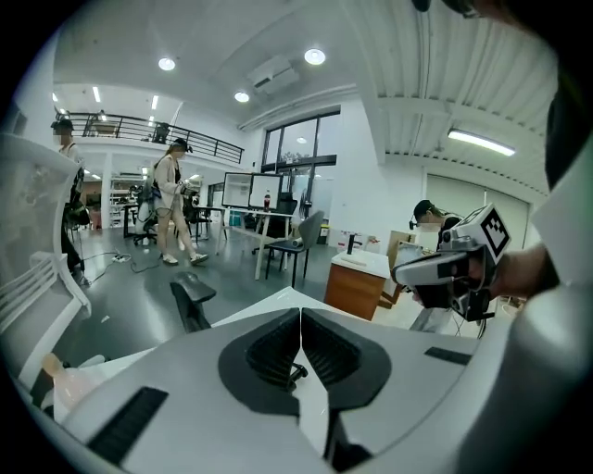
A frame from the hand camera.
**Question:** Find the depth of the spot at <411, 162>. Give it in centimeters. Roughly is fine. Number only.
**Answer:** 259

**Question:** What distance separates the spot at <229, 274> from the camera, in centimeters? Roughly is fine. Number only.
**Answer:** 151

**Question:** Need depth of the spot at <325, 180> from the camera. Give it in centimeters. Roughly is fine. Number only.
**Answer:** 404

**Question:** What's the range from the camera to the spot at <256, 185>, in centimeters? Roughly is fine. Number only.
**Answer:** 161

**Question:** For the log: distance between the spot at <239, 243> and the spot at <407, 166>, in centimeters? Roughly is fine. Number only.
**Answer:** 429

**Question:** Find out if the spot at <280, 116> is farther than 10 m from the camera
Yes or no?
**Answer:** no

